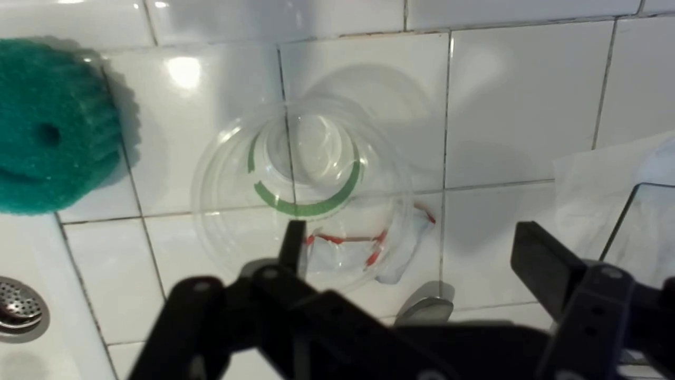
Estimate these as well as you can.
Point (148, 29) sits 0.238 meters from the camera.
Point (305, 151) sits 0.272 meters from the camera.
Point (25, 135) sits 0.217 meters from the camera.
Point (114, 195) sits 0.275 meters from the camera.
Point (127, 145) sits 0.263 meters from the camera.
